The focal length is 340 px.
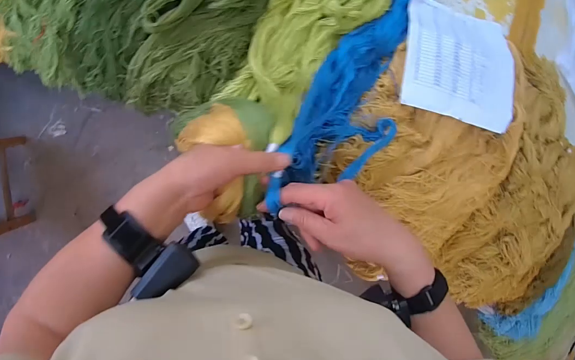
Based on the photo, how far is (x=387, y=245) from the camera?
30.1 centimetres

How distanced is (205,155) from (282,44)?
294 mm

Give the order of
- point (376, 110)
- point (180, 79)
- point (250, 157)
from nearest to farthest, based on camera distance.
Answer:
point (250, 157) → point (180, 79) → point (376, 110)

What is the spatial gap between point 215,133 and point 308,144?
0.781 feet

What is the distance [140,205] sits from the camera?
0.286 metres

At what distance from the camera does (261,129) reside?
1.119 ft

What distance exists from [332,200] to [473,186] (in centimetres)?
37.1

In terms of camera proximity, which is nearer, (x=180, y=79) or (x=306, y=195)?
(x=306, y=195)

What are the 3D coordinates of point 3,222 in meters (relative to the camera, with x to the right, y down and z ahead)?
(-0.967, 0.134, 0.842)

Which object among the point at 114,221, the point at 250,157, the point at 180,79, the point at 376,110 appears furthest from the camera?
the point at 376,110

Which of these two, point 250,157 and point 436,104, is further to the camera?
point 436,104

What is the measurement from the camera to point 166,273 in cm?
28.2

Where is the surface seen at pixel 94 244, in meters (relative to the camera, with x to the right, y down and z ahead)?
(-0.173, 0.057, 0.262)

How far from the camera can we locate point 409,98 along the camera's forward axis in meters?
0.514

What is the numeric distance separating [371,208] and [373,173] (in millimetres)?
243

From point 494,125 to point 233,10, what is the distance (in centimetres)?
45.6

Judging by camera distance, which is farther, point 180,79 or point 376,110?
point 376,110

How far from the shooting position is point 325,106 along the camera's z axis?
538 mm

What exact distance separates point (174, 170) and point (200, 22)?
0.941 ft

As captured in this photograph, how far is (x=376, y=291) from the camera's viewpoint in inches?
12.55

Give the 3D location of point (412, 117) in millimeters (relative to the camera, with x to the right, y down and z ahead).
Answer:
(220, -109, 554)

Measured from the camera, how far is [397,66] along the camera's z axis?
1.812ft

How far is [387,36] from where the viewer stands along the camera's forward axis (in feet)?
1.812
